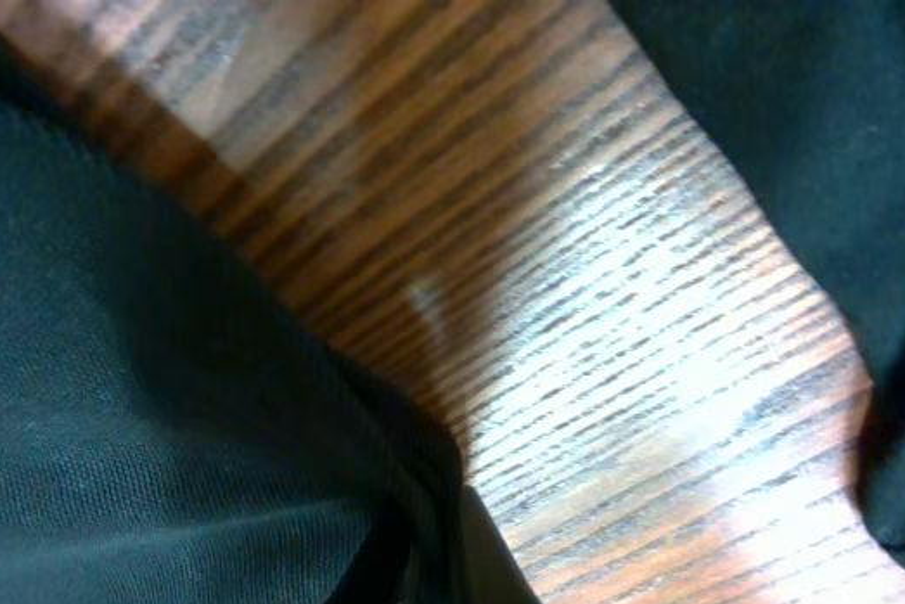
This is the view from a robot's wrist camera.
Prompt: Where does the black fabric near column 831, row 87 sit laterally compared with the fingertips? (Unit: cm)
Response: right 4.4 centimeters

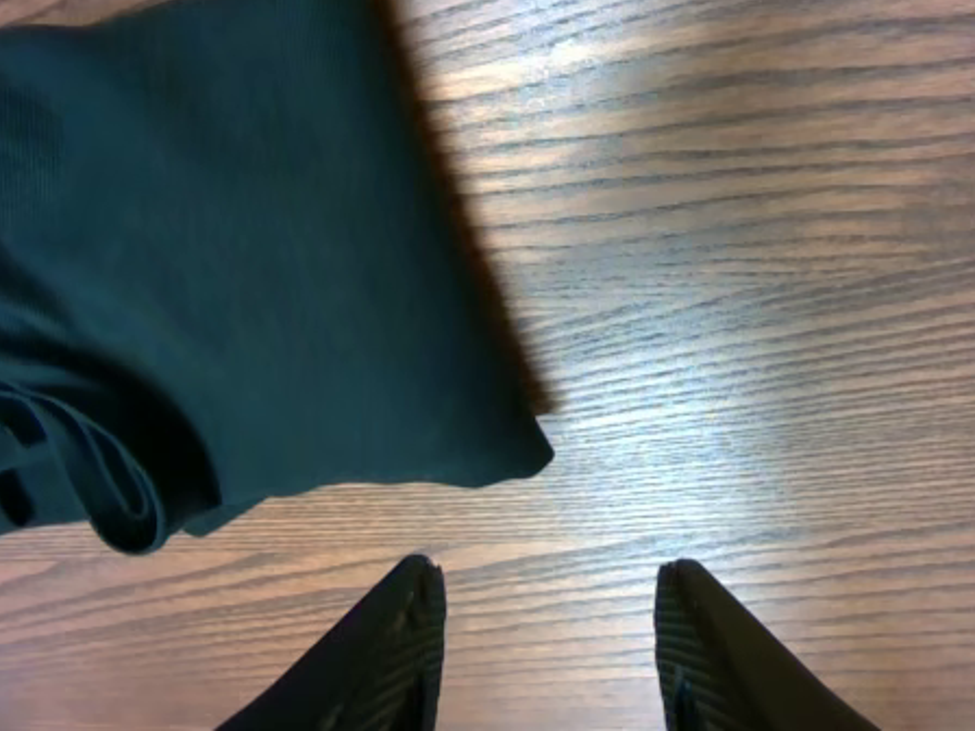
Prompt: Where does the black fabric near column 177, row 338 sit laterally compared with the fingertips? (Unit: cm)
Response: left 11.0 centimeters

